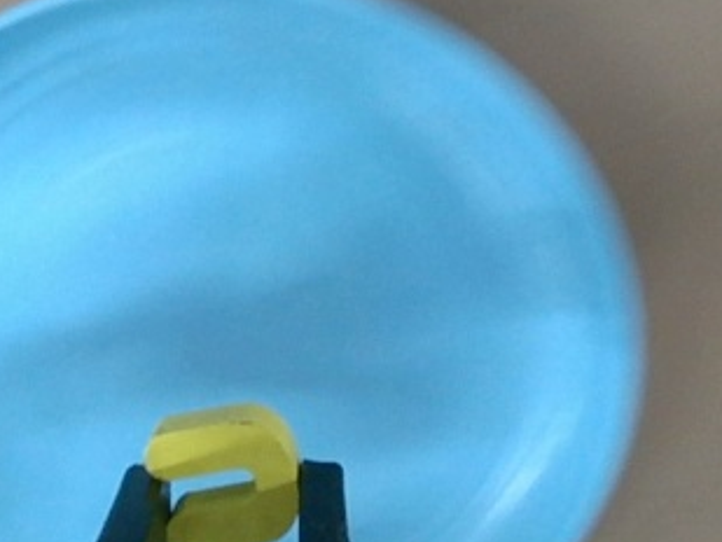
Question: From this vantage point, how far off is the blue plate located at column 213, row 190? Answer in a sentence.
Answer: Relative to the camera, the blue plate located at column 213, row 190 sits at a depth of 21.3 cm.

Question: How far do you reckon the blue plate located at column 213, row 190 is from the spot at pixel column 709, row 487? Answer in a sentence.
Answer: The blue plate located at column 213, row 190 and the spot at pixel column 709, row 487 are 16.1 cm apart.

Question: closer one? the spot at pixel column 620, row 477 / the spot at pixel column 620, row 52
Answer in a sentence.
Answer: Of the spot at pixel column 620, row 477 and the spot at pixel column 620, row 52, the camera is closer to the spot at pixel column 620, row 52.

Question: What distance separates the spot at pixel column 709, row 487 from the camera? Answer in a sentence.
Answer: The distance between the lens and the spot at pixel column 709, row 487 is 26.6 cm.

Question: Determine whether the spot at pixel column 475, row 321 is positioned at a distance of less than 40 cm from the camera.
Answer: yes

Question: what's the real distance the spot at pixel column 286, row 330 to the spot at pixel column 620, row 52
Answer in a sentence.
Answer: The distance of the spot at pixel column 286, row 330 from the spot at pixel column 620, row 52 is about 10.5 cm.

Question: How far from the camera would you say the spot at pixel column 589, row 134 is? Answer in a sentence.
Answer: The distance between the lens and the spot at pixel column 589, row 134 is 22.2 cm.

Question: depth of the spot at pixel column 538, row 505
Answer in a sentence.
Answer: The camera is separated from the spot at pixel column 538, row 505 by 24.0 cm.

